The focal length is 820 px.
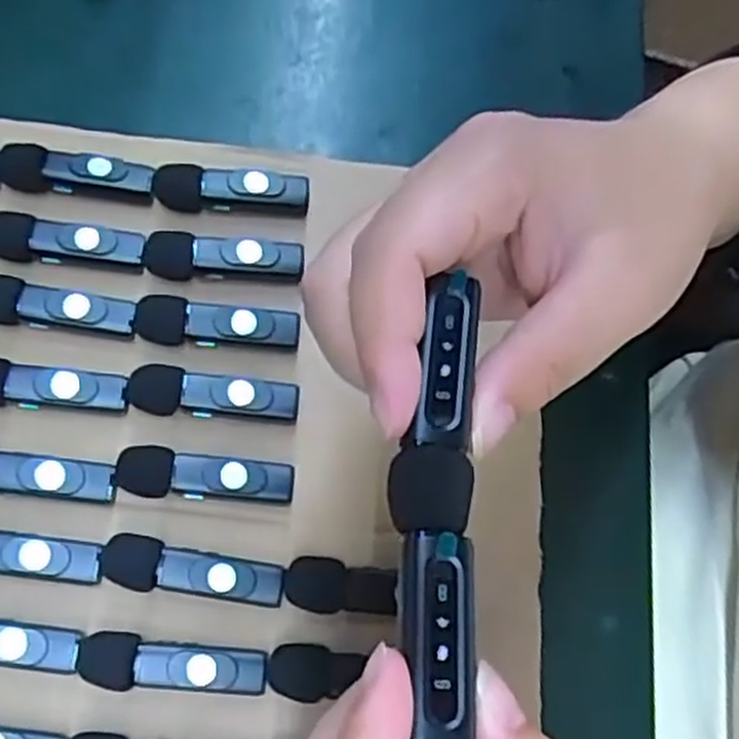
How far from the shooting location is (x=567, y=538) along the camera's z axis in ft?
1.053

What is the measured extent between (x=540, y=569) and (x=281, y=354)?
12.9 cm

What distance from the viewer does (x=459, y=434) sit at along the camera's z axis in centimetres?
19.2

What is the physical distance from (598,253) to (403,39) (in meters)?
0.232

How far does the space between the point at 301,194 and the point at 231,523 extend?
14.0 centimetres

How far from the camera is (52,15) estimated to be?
37.7 cm

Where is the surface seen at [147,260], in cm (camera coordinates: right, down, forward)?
(-9.3, -4.4, 32.9)

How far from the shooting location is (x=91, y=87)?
36.4 centimetres

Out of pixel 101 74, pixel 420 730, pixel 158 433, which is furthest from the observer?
pixel 101 74

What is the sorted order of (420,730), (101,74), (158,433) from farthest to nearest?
(101,74)
(158,433)
(420,730)

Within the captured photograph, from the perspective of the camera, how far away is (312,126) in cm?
37.8

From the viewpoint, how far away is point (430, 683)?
0.546ft

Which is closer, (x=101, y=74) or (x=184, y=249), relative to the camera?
(x=184, y=249)

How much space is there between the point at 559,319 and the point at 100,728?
0.205 m

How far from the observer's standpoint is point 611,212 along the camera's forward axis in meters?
0.211

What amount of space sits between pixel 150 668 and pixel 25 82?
0.858 feet

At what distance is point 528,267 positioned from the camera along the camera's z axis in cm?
21.7

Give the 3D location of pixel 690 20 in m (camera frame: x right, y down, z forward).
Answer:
(0.250, -0.277, 0.712)

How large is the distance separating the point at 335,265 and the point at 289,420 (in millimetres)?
117

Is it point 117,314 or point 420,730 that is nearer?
point 420,730

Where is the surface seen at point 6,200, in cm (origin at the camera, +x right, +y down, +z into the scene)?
(-15.7, -7.1, 33.7)

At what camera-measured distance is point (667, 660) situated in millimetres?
344

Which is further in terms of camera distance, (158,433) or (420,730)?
(158,433)
